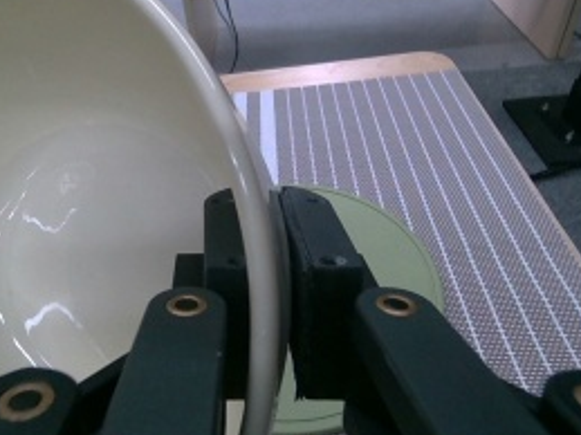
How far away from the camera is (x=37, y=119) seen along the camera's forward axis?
0.159 meters

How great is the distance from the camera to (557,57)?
1.700 meters

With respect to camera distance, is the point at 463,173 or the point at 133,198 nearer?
the point at 133,198

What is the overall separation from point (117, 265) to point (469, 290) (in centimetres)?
18.3

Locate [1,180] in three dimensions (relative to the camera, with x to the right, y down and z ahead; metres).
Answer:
(-0.104, -0.013, 0.163)

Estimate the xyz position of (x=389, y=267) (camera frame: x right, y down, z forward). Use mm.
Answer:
(52, 27, 273)

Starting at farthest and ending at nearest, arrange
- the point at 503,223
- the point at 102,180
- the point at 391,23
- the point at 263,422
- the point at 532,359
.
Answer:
the point at 391,23
the point at 503,223
the point at 532,359
the point at 102,180
the point at 263,422

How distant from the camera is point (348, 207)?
308 mm

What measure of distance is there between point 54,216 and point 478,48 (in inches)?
73.73

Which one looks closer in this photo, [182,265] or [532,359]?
[182,265]

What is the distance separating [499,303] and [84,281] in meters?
0.200

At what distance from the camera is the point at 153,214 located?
0.540 ft

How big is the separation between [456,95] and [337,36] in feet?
5.437

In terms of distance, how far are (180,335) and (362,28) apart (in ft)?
6.818

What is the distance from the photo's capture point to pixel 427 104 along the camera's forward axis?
15.36 inches

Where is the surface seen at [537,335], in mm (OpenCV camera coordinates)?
(114, 55, 247)

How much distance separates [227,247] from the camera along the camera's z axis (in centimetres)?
8.3

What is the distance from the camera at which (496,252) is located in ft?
0.929

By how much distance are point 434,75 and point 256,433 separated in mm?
396

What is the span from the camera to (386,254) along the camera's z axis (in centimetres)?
28.0

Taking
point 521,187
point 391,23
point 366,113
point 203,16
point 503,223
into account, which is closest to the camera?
point 503,223

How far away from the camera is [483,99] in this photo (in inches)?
61.36

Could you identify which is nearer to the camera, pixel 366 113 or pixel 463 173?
pixel 463 173
